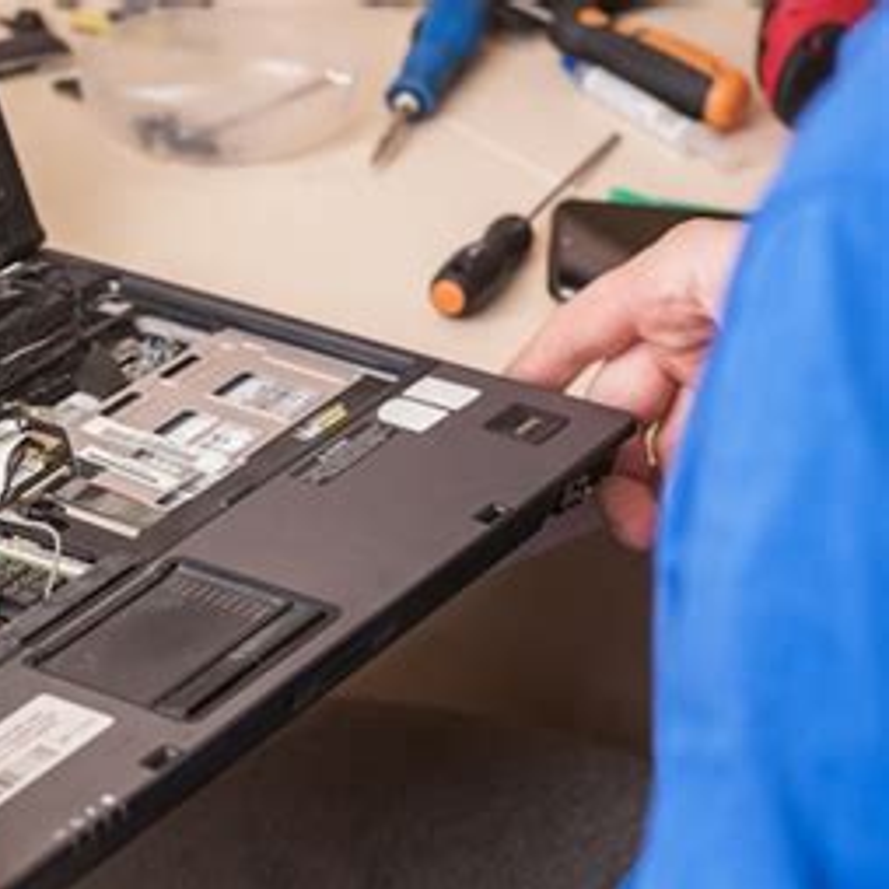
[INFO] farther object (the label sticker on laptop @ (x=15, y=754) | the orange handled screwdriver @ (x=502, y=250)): orange handled screwdriver
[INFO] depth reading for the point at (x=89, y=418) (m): 1.4
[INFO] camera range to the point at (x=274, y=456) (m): 1.4
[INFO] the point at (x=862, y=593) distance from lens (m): 1.0
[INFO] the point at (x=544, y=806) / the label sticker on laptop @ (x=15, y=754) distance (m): 0.4
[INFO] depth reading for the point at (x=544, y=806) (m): 1.6
